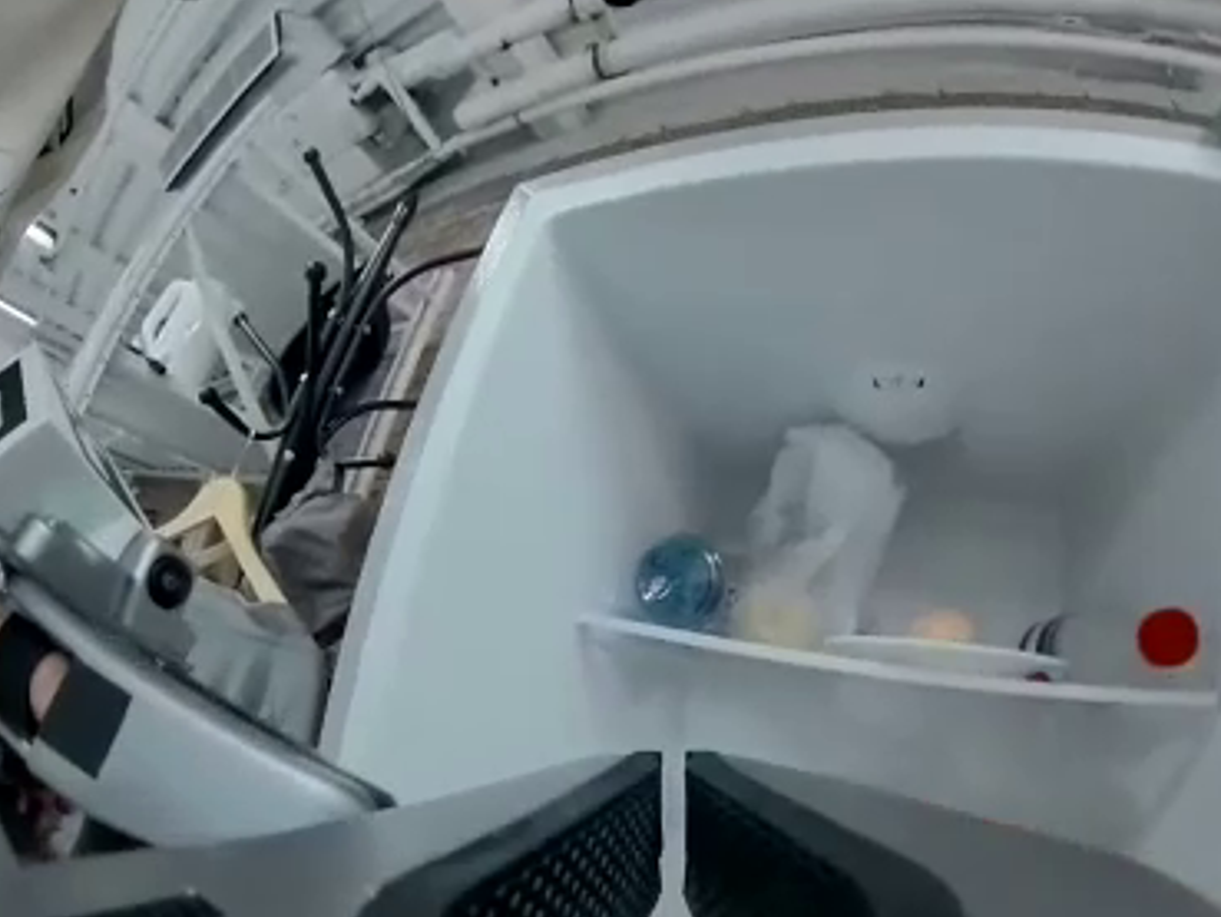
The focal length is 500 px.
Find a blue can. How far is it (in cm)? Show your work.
Position in the image: (683, 577)
Opposite edges: (633, 582), (726, 582)
Size in pixels = 726 - 633 = 93 px
True size: about 6.7 cm
Depth = focal length * true size / size in pixels = 500 * 6.7 / 93 = 36.0 cm
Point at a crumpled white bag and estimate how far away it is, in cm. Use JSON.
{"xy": [822, 518], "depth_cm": 39.4}
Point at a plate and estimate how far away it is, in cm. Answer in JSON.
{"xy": [881, 653], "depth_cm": 27.9}
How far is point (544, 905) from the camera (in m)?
0.07
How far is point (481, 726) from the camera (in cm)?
26.3
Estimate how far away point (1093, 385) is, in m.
0.28
